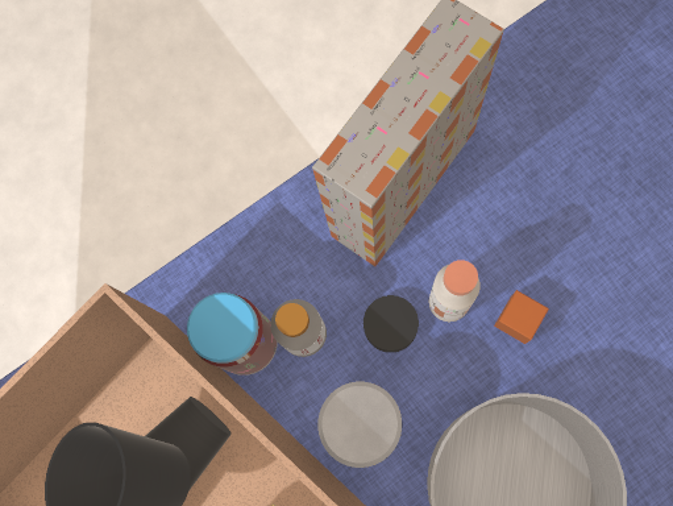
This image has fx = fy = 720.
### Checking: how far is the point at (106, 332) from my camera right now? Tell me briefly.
Depth: 26.4 inches.

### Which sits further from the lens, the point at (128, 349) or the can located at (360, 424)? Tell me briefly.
It would be the point at (128, 349).

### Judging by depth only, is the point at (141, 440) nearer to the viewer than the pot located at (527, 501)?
Yes.

